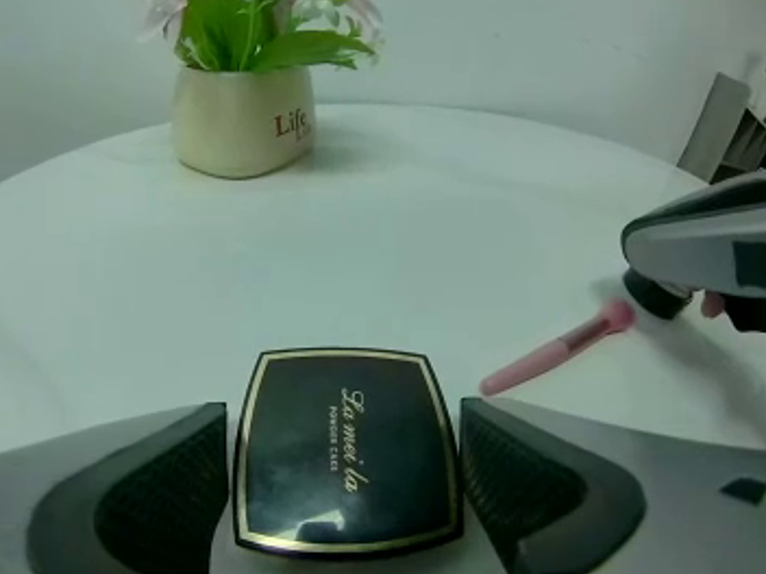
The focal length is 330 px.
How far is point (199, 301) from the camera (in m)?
0.149
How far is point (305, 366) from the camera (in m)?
0.108
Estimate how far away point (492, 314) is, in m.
0.159
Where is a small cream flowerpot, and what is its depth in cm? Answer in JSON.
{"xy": [240, 125], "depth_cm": 21.8}
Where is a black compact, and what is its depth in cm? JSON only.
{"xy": [347, 468], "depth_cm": 9.0}
